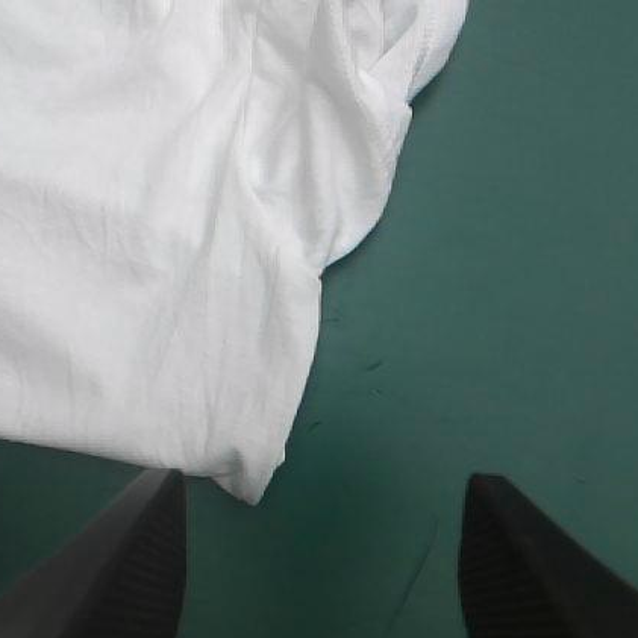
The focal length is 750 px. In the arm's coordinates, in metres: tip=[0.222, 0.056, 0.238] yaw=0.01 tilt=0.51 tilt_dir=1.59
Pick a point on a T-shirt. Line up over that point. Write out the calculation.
T-shirt: at (97, 200)
Spot straight below the gripper: (320, 475)
Gap right in the image ≈ -0.085 m
Gap up in the image ≈ 0.101 m
Image right, in the arm's axes = (cos(yaw), sin(yaw)) = (cos(0.01), sin(0.01)) = (1.000, 0.010)
Image up, in the arm's axes = (-sin(yaw), cos(yaw)) = (-0.010, 1.000)
Move = gap right × image right + gap up × image up = -0.085 × (1.000, 0.010) + 0.101 × (-0.010, 1.000) = (-0.086, 0.100) m
Goal = tip + move = (0.222, 0.056) + (-0.086, 0.100) = (0.136, 0.156) m
Distance to move = √((-0.086)² + 0.100²) = 0.132 m
Lined up already (within 0.02 m)? 0.132 ≥ 0.02, so no
